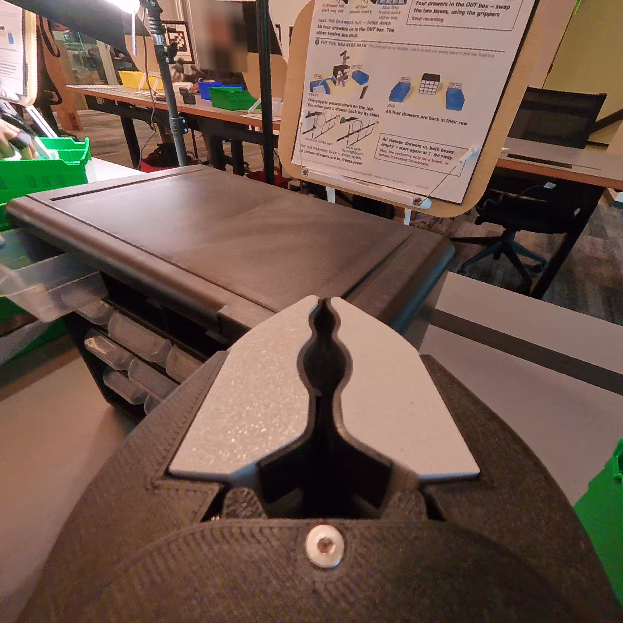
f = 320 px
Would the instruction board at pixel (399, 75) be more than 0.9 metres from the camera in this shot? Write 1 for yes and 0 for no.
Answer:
0
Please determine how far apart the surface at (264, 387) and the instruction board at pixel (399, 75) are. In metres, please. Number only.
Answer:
0.506
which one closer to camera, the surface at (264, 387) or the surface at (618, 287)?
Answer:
surface at (264, 387)
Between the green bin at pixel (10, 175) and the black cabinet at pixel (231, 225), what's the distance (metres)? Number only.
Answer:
0.698
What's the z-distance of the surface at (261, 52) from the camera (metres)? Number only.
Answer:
1.436
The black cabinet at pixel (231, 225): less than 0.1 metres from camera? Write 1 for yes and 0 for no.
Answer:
0
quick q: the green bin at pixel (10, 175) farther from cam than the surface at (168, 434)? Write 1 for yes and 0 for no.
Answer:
1
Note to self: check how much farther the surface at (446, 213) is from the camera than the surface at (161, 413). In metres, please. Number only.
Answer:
0.379
